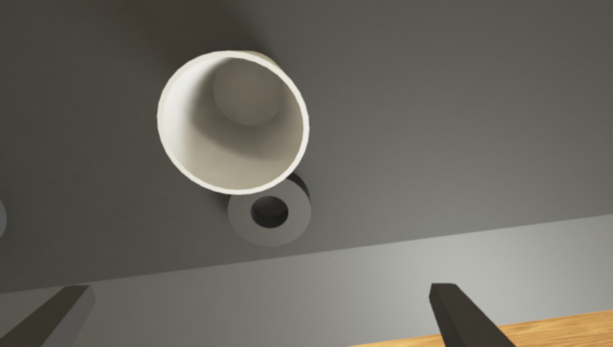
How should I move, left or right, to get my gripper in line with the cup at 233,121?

Hmm, left.

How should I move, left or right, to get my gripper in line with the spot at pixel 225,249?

Hmm, left.

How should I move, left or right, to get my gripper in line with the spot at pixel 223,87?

Hmm, left.

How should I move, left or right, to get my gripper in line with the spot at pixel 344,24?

Hmm, right.

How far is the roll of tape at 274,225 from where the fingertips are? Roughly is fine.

It's 22 centimetres.

